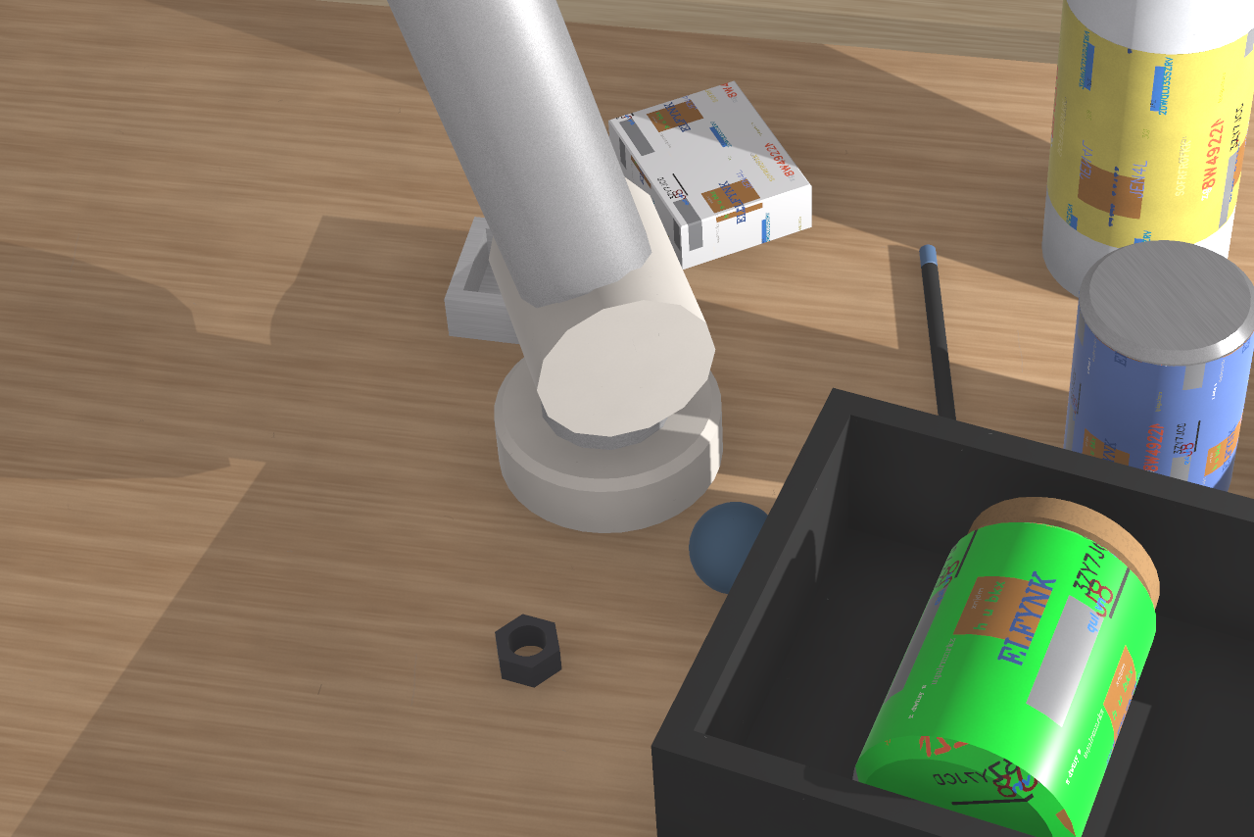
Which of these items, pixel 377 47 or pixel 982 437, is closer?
pixel 982 437

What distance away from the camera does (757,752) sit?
1.01 metres

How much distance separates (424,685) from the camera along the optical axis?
3.736ft

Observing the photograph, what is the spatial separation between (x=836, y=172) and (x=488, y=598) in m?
0.32

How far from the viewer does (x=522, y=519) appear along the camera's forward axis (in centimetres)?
120.0

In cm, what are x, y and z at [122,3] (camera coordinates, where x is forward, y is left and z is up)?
(147.2, 27.4, 22.5)

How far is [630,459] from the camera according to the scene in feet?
3.85

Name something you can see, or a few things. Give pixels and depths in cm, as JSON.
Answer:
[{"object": "nut", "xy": [523, 637], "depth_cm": 114.6}, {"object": "box", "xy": [712, 173], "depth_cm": 131.1}]

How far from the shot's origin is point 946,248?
1.31 metres

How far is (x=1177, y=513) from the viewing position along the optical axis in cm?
109.5

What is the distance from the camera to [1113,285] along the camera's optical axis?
1127mm

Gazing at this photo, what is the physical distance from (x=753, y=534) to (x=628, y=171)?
268 mm

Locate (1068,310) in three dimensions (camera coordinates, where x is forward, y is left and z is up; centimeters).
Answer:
(127.5, -20.8, 5.1)

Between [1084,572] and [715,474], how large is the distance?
0.21 metres

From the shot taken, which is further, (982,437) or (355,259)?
(355,259)

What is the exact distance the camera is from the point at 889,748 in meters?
1.01

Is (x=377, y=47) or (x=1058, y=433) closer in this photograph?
(x=1058, y=433)

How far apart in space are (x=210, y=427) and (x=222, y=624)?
0.12 metres
